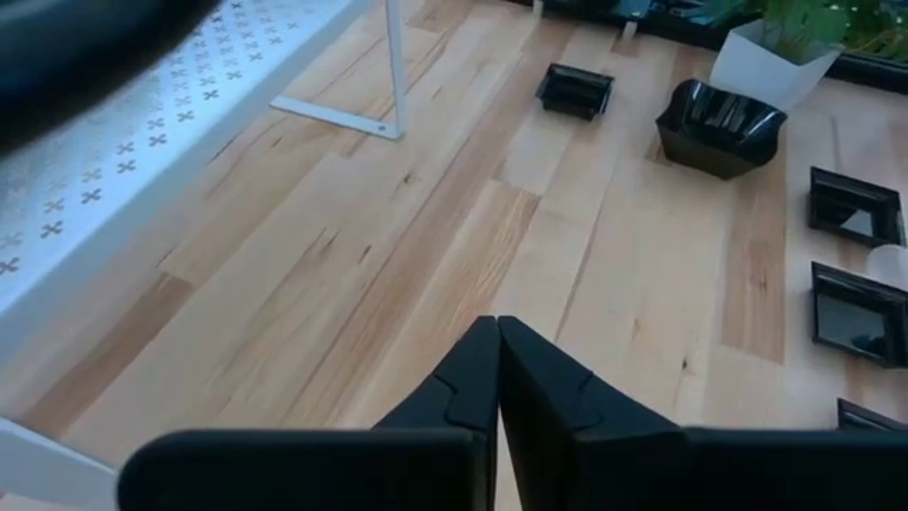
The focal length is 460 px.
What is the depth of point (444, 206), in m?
0.346
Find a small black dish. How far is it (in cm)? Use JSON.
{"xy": [720, 127], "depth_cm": 38.6}
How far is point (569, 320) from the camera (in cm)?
29.1
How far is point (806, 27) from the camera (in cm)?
33.4
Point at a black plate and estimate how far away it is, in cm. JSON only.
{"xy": [859, 305], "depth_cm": 30.0}
